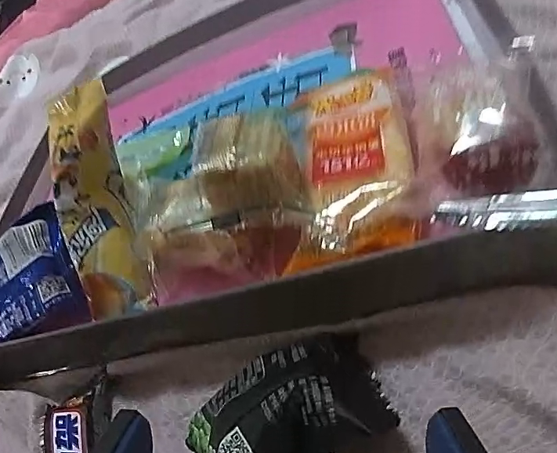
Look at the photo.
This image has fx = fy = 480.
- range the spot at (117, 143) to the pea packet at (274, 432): 10.0 inches.
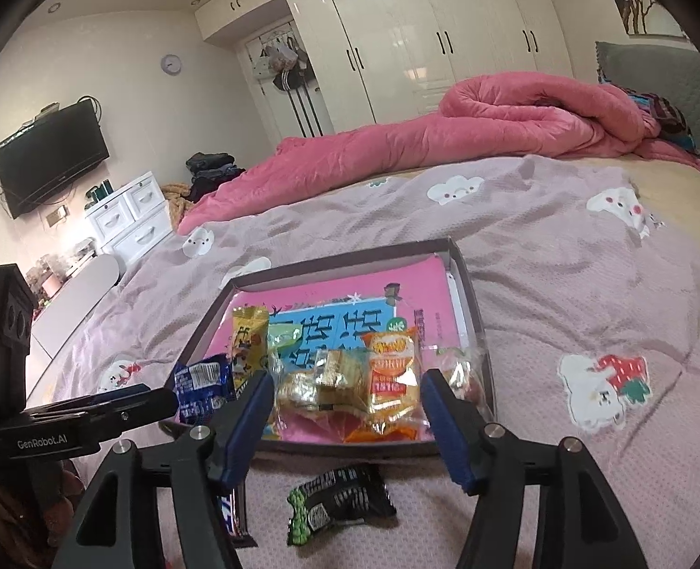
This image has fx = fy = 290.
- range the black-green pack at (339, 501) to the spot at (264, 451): 3.2 inches.
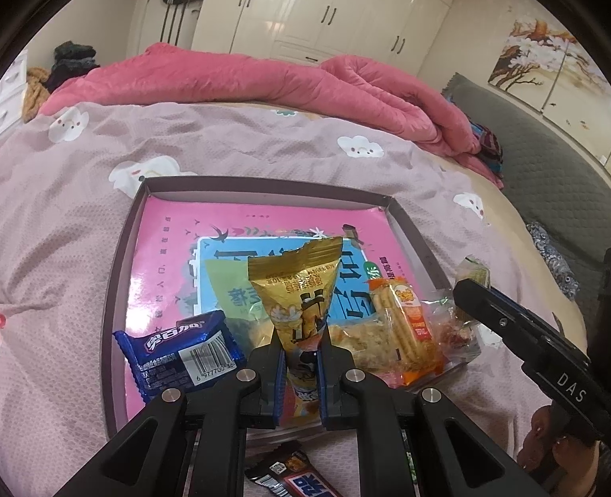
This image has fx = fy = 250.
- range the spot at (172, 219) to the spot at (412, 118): 33.0 inches.
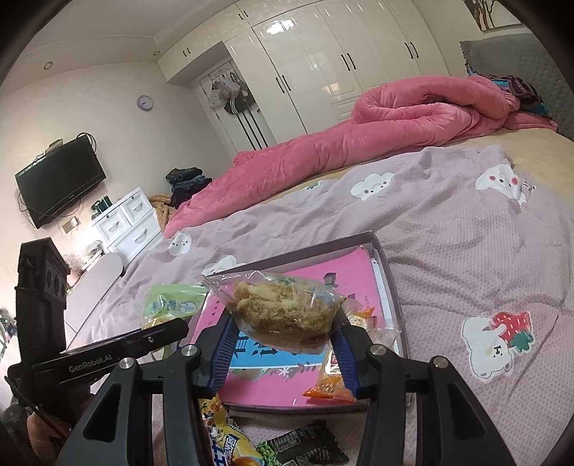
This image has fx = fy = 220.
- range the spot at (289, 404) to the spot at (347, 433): 2.6 inches.
